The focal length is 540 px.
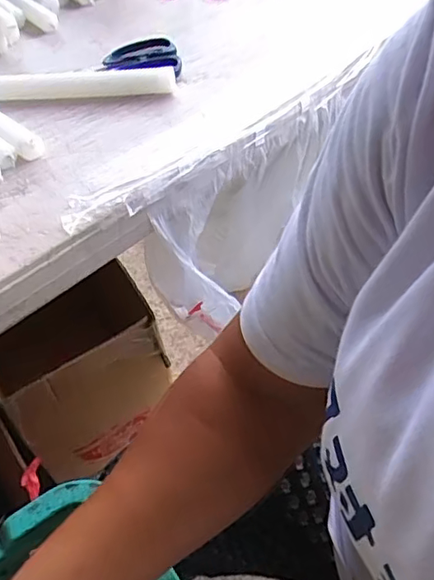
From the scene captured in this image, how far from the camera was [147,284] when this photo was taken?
1360 mm

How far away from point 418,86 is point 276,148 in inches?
13.64

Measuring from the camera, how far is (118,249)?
0.459 m

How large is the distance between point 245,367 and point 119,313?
0.539 metres

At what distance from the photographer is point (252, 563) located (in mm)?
536

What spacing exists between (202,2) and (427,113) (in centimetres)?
54.1

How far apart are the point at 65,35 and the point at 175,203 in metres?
0.290

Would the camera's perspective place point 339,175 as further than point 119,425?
No

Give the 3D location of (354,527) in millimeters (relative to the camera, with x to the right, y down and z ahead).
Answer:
(58, 100, 227)

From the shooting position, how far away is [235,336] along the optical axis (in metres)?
0.343

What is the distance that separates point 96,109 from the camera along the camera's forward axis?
1.701ft

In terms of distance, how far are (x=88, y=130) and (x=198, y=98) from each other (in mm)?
109

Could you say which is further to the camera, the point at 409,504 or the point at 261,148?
the point at 261,148

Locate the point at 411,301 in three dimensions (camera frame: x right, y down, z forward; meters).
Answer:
(0.071, 0.004, 0.201)

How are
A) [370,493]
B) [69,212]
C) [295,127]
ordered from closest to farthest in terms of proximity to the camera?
[370,493], [69,212], [295,127]

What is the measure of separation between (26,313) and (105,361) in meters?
0.423

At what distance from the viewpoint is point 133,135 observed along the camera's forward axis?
497 millimetres

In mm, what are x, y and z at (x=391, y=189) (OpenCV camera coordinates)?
(71, -41, 223)

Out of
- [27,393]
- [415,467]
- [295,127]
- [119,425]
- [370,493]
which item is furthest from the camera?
[119,425]

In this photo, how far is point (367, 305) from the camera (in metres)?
0.226

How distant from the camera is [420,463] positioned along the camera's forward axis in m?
0.181

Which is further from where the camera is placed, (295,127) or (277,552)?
(295,127)

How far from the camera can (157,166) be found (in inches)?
18.31
